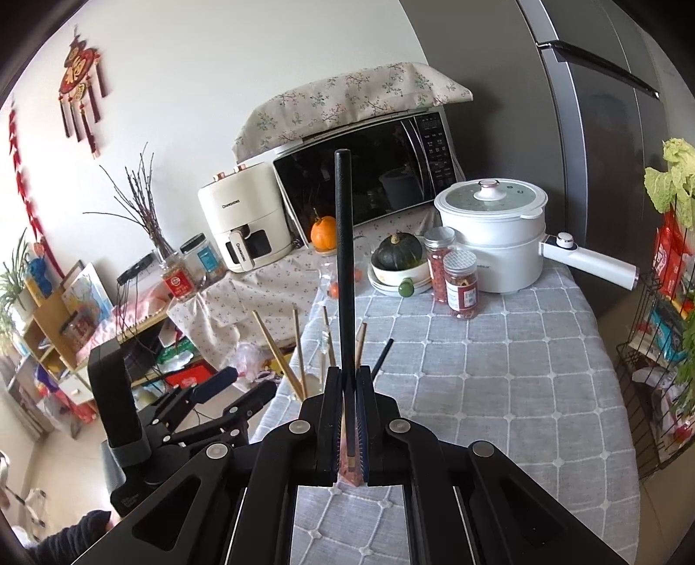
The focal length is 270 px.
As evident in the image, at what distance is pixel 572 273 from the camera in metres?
0.501

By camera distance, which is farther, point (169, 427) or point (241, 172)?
point (241, 172)

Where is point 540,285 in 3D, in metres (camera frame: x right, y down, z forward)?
(0.393, -0.003, 0.448)

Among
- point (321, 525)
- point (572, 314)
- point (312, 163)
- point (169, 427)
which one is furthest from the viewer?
point (312, 163)

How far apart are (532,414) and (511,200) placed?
0.366m

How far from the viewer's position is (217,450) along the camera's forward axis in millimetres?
60

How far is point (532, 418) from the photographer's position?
10.31 inches

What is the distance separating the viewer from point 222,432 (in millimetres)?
155

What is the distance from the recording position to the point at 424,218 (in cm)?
73.8

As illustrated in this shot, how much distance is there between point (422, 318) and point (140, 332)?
96.6cm

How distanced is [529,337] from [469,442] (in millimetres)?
209

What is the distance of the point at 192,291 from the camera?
759mm

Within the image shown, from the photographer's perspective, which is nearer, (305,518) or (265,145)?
(305,518)

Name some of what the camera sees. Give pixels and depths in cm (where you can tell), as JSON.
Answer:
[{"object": "single black chopstick", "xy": [343, 260]}, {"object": "bowl", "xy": [400, 277], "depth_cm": 53.2}]

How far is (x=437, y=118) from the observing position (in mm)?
574

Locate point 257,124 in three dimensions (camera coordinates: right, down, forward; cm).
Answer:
(-20.1, -36.0, 50.7)

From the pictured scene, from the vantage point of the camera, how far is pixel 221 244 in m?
0.736

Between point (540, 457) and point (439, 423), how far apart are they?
155 mm
